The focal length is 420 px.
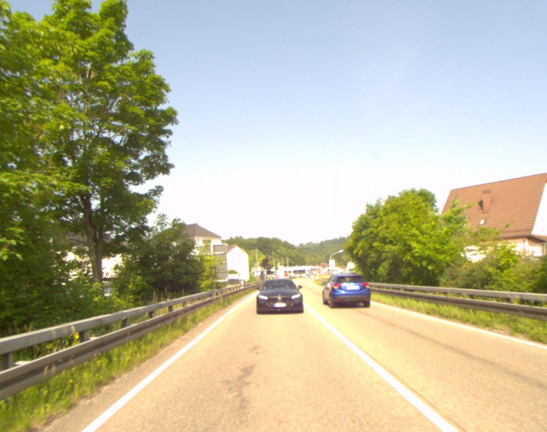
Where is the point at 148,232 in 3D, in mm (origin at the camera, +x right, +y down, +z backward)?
(-4923, 692, -16419)

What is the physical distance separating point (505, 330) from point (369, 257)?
73.3 ft

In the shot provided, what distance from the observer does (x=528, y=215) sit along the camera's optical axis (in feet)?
131

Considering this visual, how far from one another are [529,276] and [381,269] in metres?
14.9

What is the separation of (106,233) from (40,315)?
670cm

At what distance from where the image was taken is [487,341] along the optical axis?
9282 mm

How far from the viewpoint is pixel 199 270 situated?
2018 centimetres

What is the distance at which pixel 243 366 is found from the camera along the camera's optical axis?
7.48m

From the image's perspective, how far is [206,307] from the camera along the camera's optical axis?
16503 mm

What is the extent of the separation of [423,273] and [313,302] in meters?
6.17

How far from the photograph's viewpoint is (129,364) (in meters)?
7.29

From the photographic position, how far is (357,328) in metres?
12.0

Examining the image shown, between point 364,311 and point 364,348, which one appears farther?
point 364,311

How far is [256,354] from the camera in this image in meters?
8.57

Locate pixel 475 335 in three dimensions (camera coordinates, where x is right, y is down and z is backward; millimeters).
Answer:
(5031, 2994, -10194)

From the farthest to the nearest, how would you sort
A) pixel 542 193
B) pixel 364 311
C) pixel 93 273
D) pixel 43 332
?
1. pixel 542 193
2. pixel 364 311
3. pixel 93 273
4. pixel 43 332

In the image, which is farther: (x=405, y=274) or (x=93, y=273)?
(x=405, y=274)

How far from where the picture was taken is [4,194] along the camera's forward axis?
562cm

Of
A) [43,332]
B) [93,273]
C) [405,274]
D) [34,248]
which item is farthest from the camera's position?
[405,274]

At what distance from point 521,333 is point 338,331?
444cm

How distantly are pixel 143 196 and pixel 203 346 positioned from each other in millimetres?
8008

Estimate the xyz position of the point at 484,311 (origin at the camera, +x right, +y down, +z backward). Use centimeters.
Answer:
(588, 269, -1150)
